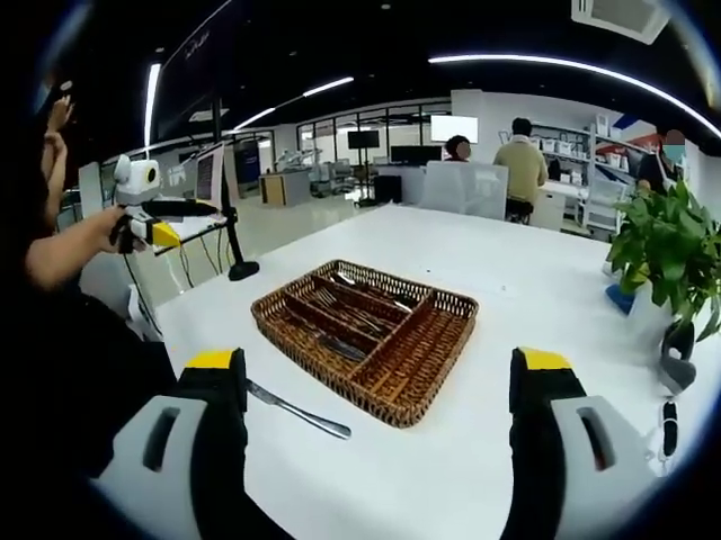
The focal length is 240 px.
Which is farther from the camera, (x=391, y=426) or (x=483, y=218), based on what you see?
(x=483, y=218)

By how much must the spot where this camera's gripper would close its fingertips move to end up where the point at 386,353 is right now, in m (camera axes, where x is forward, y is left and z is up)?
(0.207, -0.009, -0.100)

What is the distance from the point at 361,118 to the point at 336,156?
1.22 meters

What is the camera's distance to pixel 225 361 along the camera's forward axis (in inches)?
3.17

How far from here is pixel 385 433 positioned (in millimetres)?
231

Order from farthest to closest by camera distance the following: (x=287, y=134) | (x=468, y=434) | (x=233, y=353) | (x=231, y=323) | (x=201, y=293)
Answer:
(x=287, y=134)
(x=201, y=293)
(x=231, y=323)
(x=468, y=434)
(x=233, y=353)

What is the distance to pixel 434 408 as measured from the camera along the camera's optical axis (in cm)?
25.9

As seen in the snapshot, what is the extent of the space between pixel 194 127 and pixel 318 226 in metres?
4.68

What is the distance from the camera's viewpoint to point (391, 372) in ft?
1.04

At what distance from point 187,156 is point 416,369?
694.2 cm

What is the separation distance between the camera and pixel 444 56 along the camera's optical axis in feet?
9.00

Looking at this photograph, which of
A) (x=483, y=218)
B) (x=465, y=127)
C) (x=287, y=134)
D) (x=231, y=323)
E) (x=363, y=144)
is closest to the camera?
(x=231, y=323)

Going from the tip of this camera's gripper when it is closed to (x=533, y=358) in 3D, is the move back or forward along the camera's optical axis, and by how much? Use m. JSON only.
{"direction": "back", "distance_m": 0.047}

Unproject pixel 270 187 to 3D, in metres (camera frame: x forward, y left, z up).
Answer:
(5.122, 2.410, 1.495)

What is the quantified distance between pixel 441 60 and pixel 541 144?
272.0 cm

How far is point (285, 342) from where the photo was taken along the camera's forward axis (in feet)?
1.12

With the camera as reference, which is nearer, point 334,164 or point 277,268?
point 277,268

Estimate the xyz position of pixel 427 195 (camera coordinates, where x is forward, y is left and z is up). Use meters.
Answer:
(1.232, -0.289, 0.297)

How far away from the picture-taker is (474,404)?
254 millimetres

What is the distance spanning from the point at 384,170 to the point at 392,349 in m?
4.74

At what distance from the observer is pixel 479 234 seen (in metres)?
0.85

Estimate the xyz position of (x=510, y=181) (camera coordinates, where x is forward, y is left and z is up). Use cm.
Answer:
(191.5, -129.1, 65.0)

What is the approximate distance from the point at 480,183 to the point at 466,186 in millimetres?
72

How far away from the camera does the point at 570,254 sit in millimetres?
630

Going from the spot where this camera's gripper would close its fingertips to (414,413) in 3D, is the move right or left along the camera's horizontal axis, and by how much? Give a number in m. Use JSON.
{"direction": "right", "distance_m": 0.036}

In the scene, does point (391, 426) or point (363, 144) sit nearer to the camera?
point (391, 426)

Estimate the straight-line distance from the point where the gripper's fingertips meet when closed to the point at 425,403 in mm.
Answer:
175
